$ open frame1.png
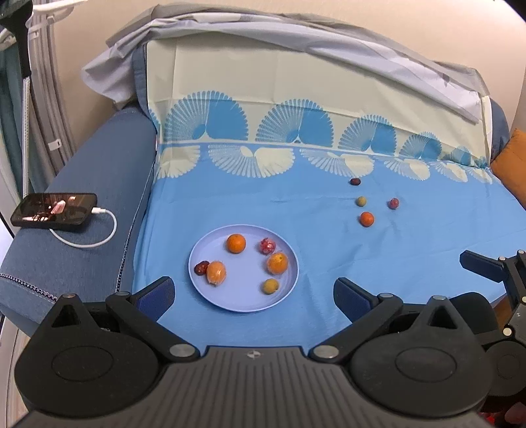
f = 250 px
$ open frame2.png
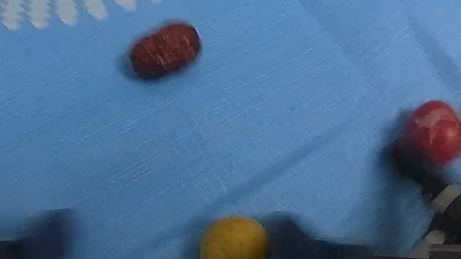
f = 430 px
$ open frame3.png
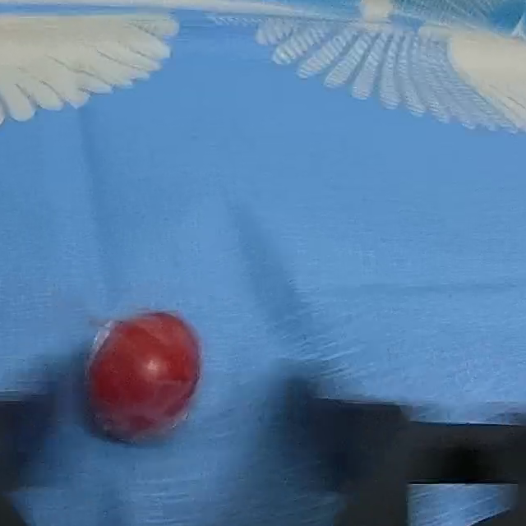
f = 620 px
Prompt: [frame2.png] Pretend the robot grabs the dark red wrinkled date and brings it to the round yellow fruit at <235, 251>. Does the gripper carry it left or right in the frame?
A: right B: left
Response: A

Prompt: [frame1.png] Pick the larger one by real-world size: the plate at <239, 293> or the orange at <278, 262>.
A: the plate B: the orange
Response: A

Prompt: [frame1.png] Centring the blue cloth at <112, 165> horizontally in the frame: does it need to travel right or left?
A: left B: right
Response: B

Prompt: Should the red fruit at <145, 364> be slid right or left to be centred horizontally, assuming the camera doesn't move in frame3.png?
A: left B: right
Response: B

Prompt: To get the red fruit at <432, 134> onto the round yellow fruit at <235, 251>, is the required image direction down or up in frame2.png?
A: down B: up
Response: A

